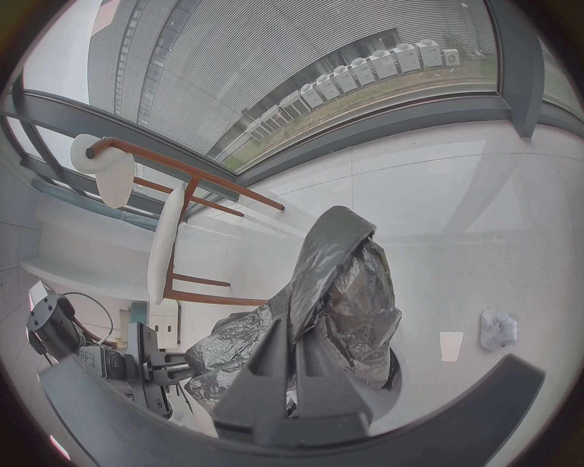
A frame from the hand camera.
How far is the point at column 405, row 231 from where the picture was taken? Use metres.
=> 0.360 m
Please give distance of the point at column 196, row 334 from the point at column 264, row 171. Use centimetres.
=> 138.7 cm
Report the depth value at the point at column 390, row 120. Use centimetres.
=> 37.6 cm
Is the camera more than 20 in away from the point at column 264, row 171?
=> yep
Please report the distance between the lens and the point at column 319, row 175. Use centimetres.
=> 59.5 cm
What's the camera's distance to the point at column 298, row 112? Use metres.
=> 0.495 m
